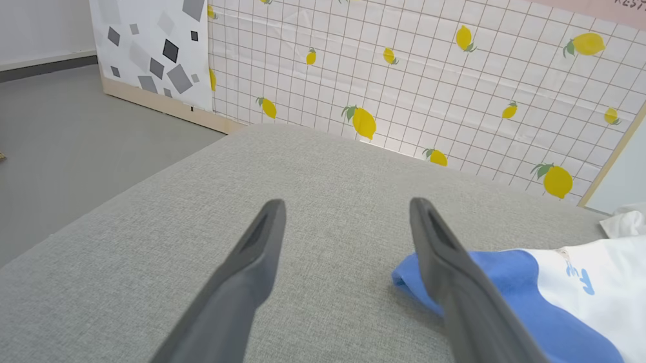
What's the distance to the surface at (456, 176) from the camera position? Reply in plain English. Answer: The surface at (456, 176) appears at a camera distance of 0.430 metres.
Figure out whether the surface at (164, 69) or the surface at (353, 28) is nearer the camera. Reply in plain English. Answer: Checking the surface at (353, 28) against the surface at (164, 69), the one with less depth is the surface at (353, 28).
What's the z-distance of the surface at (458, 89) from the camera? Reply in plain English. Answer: Along the camera's viewing axis, the surface at (458, 89) is 0.853 metres out.
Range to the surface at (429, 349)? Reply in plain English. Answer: The depth of the surface at (429, 349) is 0.209 metres.
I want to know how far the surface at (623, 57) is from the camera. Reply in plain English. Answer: From the lens, the surface at (623, 57) is about 0.691 metres away.
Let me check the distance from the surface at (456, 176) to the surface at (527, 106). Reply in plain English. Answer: In the real scene, the surface at (456, 176) and the surface at (527, 106) are separated by 0.556 metres, point to point.
